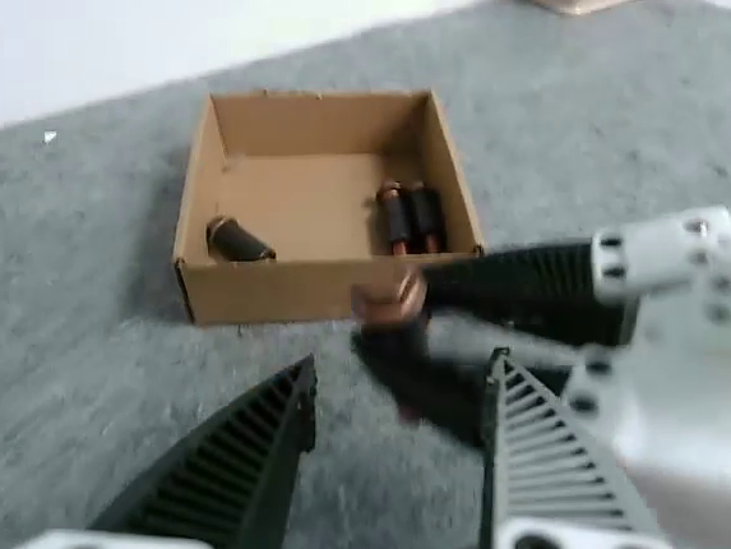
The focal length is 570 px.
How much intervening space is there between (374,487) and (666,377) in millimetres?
157

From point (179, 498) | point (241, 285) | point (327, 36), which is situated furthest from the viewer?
point (327, 36)

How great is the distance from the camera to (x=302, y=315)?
0.996 ft

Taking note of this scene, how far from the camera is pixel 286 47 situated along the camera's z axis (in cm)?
51.7

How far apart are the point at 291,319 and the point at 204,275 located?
0.05 meters

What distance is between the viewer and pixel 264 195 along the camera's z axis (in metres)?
0.37

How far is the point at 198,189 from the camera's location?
12.37 inches

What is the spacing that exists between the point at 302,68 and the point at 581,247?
15.56 inches

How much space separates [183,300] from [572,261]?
224 mm

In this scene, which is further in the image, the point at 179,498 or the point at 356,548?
the point at 356,548

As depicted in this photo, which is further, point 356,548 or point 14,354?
point 14,354

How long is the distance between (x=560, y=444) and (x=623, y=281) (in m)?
0.06

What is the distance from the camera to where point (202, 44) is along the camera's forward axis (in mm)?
475

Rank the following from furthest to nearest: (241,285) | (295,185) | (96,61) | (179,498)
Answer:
(96,61) → (295,185) → (241,285) → (179,498)

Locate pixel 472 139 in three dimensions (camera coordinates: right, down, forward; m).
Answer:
(0.078, -0.098, 0.425)

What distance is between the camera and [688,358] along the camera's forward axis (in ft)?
0.39

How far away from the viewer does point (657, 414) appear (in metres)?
0.12

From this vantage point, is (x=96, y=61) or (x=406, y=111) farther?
(x=96, y=61)

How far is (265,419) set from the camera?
0.11 m

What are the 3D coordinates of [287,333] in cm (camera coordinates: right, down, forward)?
(-4.1, 3.1, 30.1)

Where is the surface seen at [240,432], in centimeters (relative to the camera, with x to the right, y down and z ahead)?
(-2.3, 2.8, 10.3)

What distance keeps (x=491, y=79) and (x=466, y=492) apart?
0.35 metres

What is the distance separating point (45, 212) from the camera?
363 millimetres
